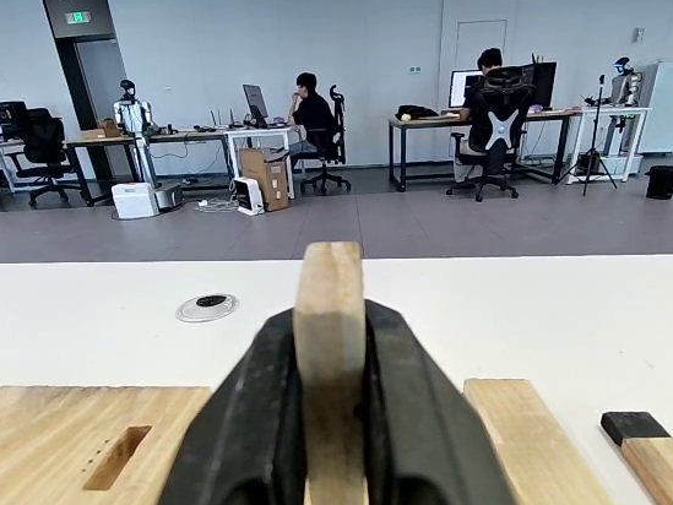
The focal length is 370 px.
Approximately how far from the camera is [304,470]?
0.072 meters

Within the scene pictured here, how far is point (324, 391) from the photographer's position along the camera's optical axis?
69 mm

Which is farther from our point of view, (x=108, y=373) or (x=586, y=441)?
(x=108, y=373)

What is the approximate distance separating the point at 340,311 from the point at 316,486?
4.0cm

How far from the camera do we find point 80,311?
0.373 metres

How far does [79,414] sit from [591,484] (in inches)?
8.97

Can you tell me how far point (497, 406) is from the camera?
0.179 meters

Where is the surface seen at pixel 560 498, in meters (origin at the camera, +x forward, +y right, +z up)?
(0.137, 0.087, -0.095)

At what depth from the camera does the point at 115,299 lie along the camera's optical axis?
15.36 inches

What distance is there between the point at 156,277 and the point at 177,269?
0.080 feet

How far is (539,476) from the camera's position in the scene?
146mm

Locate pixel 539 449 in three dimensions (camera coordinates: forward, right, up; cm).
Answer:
(15.7, 8.9, -8.6)

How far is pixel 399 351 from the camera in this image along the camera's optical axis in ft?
0.222

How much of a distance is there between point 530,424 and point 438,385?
0.465 ft

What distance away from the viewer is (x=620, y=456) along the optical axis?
0.625 ft

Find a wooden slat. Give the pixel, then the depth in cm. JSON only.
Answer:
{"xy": [331, 314], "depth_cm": 6.6}

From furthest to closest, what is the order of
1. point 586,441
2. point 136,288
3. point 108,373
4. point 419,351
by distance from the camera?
point 136,288, point 108,373, point 586,441, point 419,351

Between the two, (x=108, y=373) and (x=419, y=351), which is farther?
(x=108, y=373)
